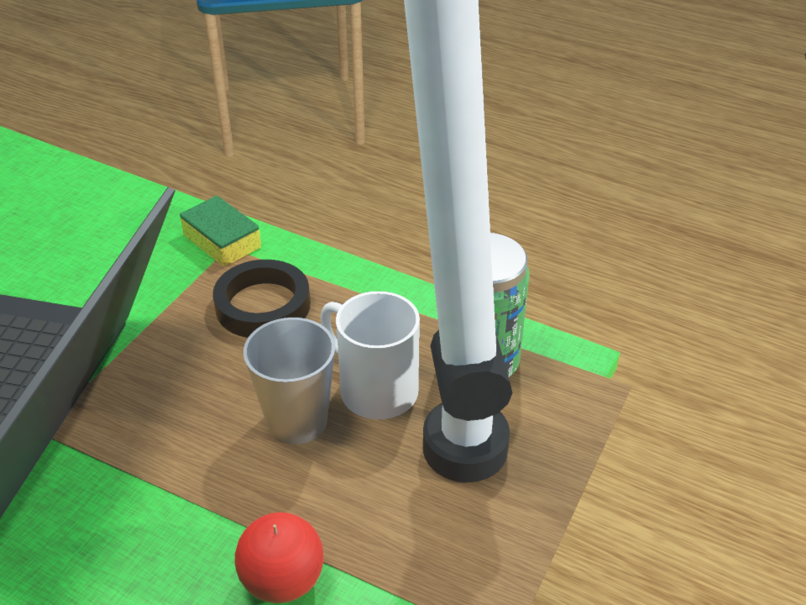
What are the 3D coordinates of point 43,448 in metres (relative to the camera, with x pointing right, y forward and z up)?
(-0.342, 0.930, -0.139)

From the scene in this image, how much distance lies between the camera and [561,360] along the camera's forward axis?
40.33 inches

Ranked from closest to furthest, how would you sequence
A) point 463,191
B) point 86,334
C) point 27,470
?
1. point 463,191
2. point 86,334
3. point 27,470

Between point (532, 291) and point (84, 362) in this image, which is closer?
point (84, 362)

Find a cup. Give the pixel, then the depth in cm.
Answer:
[292, 358], 94.9 cm

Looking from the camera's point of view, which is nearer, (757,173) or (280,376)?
(280,376)

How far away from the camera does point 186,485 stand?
0.903m

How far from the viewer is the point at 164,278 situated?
1.124 meters

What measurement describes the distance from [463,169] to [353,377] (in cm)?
31.1

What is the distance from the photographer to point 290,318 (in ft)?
3.031

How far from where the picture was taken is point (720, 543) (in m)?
1.828

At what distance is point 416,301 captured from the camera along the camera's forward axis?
43.10 inches

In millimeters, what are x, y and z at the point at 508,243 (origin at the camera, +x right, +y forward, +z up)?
(102, 946, 57)

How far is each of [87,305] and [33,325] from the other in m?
0.280

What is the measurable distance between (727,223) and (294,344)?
190.2 cm

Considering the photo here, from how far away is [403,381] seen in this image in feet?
3.081

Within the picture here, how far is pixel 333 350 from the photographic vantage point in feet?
2.926

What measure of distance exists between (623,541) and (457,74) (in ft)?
4.549
